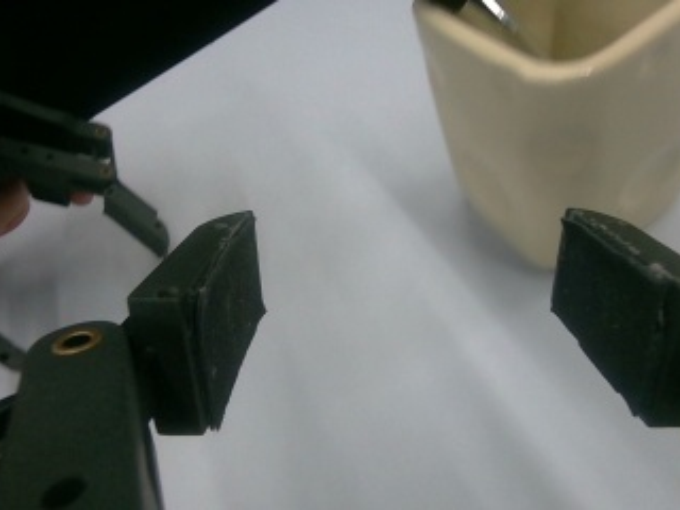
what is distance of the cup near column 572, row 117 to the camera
12.2 centimeters
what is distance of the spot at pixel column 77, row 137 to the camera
23.6 centimeters
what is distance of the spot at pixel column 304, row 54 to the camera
36.9 centimeters
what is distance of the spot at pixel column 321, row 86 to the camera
33.9 centimeters
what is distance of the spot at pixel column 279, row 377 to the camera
22.4 centimeters
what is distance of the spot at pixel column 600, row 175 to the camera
14.1 centimeters
